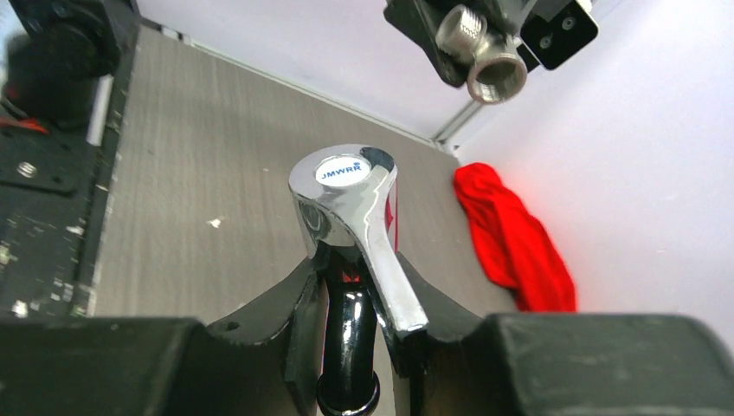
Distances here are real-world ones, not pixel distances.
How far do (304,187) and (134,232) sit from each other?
12.56 inches

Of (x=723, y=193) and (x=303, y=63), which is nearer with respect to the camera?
(x=723, y=193)

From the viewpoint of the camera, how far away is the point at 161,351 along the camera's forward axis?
1.29 inches

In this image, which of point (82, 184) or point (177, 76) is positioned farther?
point (177, 76)

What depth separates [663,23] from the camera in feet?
2.119

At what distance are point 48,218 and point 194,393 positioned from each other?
366 millimetres

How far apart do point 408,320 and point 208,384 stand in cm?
4.6

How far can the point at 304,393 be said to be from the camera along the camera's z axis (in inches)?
3.39

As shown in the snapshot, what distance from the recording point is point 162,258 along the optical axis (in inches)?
13.77

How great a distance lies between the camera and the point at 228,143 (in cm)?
49.1

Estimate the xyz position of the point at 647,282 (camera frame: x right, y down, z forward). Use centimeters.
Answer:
(46.2, 11.2, 59.9)

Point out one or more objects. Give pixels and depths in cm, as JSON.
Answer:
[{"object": "chrome faucet", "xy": [346, 185], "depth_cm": 9.7}]

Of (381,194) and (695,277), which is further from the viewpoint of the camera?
(695,277)

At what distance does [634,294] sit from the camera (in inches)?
24.01

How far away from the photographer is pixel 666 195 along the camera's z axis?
60.2cm

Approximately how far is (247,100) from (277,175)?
148mm

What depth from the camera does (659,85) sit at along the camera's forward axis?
635 mm

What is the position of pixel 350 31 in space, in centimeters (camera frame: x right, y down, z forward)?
(-2.1, -33.8, 69.7)
